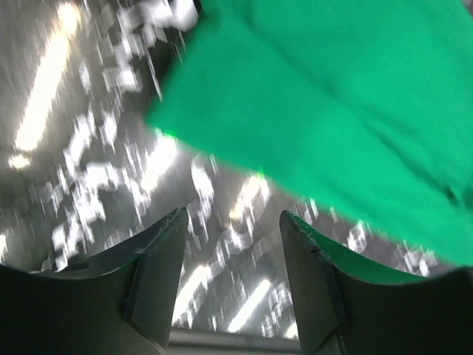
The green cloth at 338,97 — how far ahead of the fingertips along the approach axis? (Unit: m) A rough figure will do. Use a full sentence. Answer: The green cloth at 338,97 lies ahead of the gripper tips, along the gripper axis, by 0.13 meters.
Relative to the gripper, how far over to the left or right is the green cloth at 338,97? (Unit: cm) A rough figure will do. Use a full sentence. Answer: Relative to the jaws, the side-to-side position of the green cloth at 338,97 is 9 centimeters right.
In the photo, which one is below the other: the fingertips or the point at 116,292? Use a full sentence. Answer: In the photo, the point at 116,292 is below the fingertips.
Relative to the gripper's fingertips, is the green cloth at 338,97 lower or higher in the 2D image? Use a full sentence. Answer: In the 2D image, the green cloth at 338,97 appears higher than the gripper's fingertips.
